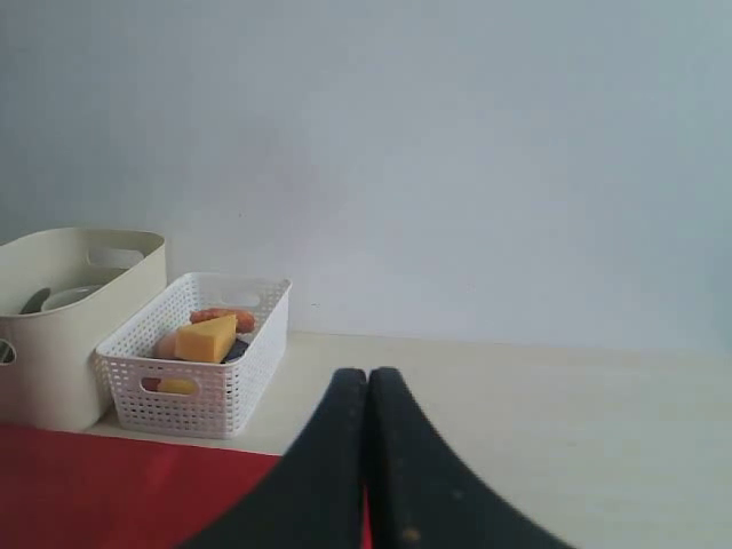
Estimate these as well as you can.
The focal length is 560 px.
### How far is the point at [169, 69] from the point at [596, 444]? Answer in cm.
60.8 cm

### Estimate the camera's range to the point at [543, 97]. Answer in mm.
622 mm

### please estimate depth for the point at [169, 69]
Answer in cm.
65.1 cm

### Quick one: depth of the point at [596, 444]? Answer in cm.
55.7 cm

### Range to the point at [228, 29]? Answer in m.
0.628 m

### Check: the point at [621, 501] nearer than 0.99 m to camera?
yep

